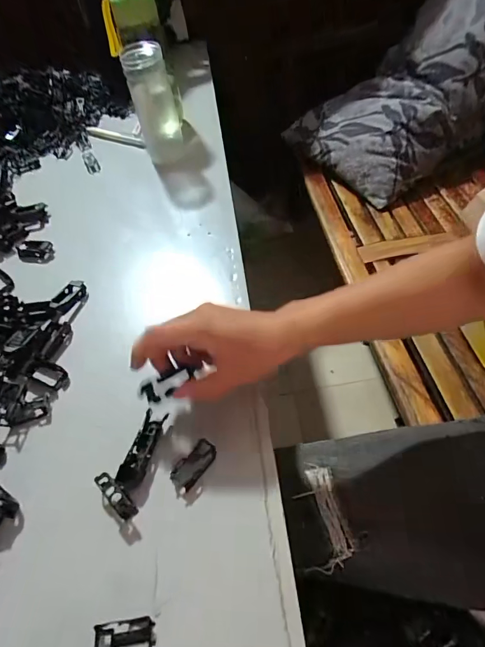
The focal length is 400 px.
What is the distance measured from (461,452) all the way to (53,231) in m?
0.584

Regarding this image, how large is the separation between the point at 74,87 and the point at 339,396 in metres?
0.820

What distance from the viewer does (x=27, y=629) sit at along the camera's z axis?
275 mm

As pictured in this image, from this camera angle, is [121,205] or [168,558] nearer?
[168,558]

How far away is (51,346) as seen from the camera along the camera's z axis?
17.02 inches

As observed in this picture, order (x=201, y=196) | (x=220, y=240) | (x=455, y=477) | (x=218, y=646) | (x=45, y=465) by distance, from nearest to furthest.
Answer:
(x=218, y=646), (x=45, y=465), (x=455, y=477), (x=220, y=240), (x=201, y=196)

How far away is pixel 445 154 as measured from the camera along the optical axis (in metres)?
0.906

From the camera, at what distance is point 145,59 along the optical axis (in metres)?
0.571

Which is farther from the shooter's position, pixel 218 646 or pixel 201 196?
pixel 201 196

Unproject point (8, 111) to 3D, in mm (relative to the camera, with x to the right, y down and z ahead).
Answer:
(-424, -383, 732)

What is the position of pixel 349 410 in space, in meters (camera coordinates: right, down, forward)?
(0.227, 0.184, 0.856)

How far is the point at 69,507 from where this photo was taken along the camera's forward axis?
0.328 metres

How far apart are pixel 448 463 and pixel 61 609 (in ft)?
1.167

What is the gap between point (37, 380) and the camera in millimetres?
402

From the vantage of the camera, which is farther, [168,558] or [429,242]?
[429,242]

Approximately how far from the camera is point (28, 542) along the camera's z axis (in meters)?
0.314

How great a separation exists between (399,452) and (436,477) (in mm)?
39

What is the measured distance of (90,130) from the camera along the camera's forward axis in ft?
2.446

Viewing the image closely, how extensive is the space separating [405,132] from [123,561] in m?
0.938

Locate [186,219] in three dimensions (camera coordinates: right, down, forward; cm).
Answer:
(-7.6, -14.0, 54.7)

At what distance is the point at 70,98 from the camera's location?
786mm

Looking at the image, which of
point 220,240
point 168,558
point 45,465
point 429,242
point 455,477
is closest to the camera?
point 168,558

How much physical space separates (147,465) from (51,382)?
0.144 metres
